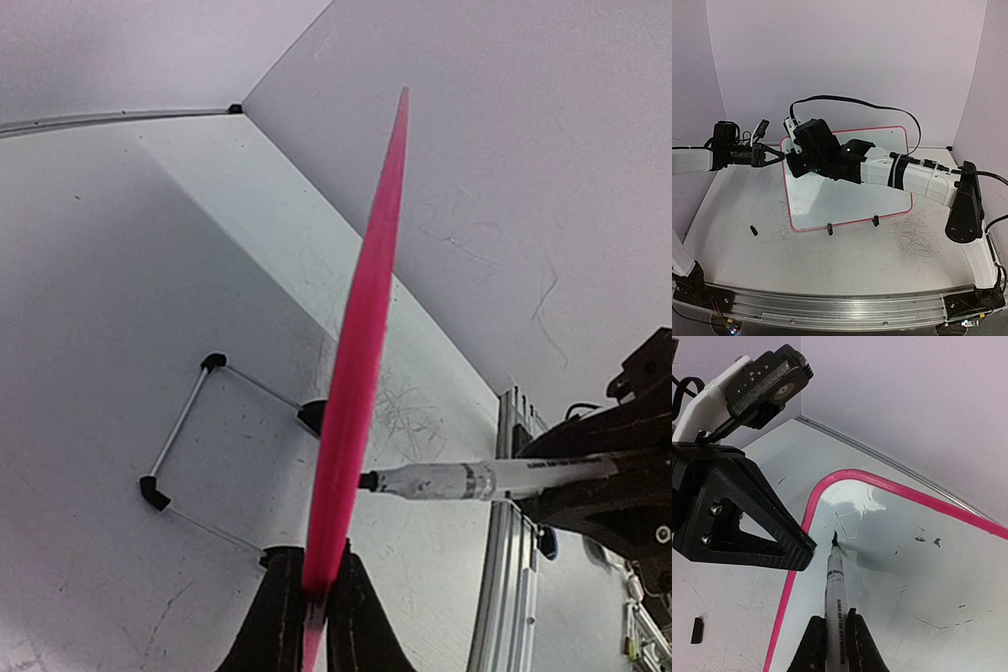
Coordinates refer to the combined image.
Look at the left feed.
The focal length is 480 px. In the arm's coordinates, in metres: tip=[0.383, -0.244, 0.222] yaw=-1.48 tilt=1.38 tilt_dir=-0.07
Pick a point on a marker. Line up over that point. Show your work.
Marker: at (472, 480)
Where the gripper would land: (73, 648)
Offset right in the image ≈ 0.017 m
Offset up in the image ≈ 0.014 m
Image right, in the arm's axes = (cos(yaw), sin(yaw)) = (cos(-1.48), sin(-1.48)) = (0.091, -0.996)
Image up, in the arm's axes = (-sin(yaw), cos(yaw)) = (0.996, 0.091)
Move = offset right × image right + offset up × image up = 0.017 × (0.091, -0.996) + 0.014 × (0.996, 0.091) = (0.015, -0.016) m
Target = tip + move = (0.383, -0.244) + (0.015, -0.016) = (0.398, -0.260) m
Length of the move = √(0.015² + (-0.016)²) = 0.022 m
Lined up before the move (within 0.02 m)? 0.022 ≥ 0.02, so no
